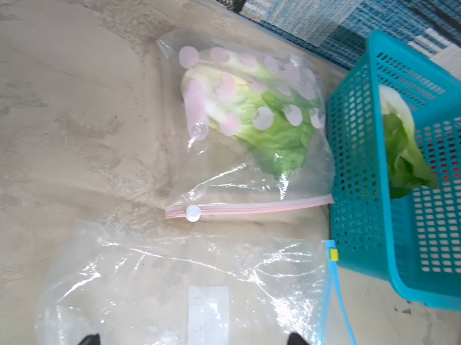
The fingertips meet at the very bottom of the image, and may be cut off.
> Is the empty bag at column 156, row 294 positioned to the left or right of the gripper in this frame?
left
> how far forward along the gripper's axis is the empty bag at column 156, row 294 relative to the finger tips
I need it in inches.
5.6
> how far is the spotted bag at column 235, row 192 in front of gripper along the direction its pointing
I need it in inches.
8.6
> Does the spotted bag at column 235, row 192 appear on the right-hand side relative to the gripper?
yep
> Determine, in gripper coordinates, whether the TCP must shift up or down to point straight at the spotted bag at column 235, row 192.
down
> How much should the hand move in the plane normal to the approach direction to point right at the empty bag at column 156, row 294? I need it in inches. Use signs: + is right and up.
-1.6, -4.9
